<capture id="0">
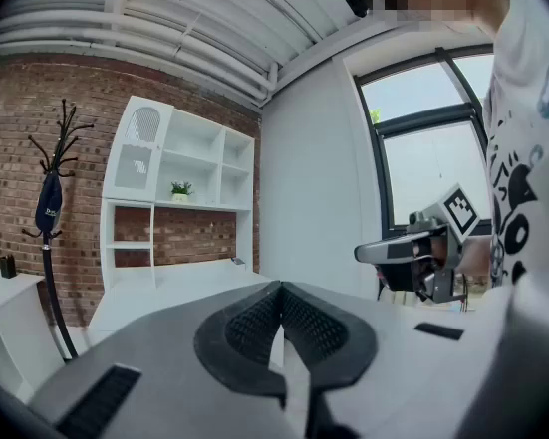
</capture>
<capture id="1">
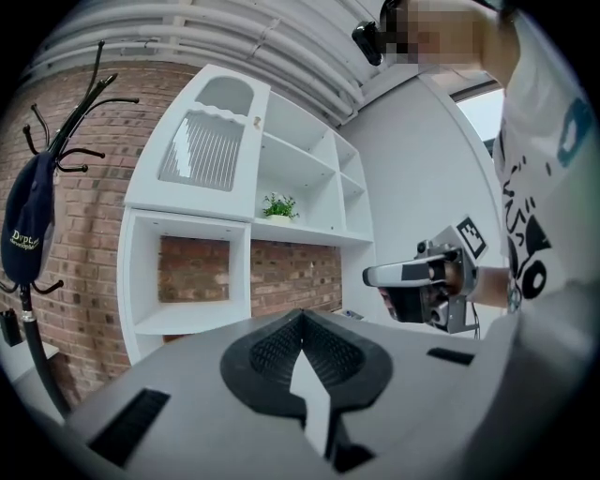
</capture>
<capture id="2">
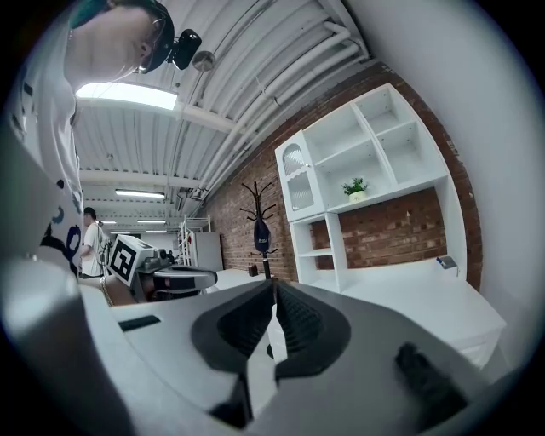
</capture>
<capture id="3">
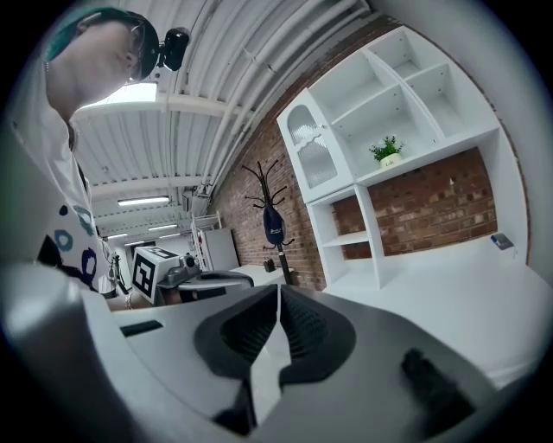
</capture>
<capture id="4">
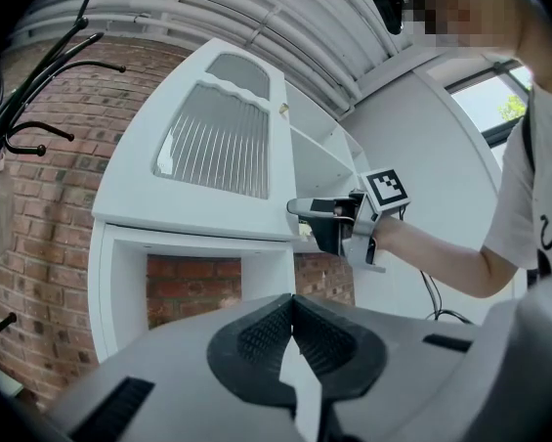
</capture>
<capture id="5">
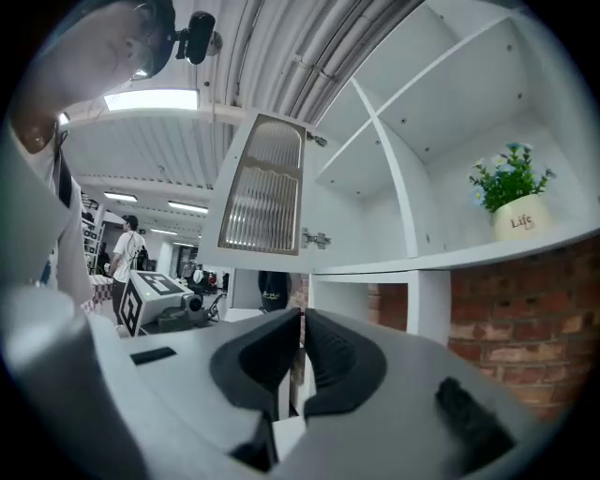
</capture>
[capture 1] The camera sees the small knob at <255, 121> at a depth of 378 mm.
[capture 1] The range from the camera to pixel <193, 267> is 487 mm.
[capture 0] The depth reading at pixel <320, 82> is 1094 mm.
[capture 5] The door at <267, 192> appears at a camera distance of 403 mm.
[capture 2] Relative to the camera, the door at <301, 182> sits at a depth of 887 mm.
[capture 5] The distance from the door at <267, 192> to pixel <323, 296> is 341 mm.
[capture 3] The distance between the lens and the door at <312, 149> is 649 mm.
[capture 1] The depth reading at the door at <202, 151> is 288 mm.
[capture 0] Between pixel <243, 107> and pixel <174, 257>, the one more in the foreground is pixel <174, 257>.
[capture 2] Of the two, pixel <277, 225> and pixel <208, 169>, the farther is pixel <208, 169>.
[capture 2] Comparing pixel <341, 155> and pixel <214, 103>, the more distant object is pixel <214, 103>.
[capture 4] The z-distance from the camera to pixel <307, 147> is 458 mm.
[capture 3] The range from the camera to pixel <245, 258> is 2310 mm.
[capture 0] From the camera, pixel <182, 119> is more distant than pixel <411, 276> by 694 mm.
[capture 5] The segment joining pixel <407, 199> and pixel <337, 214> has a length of 313 mm.
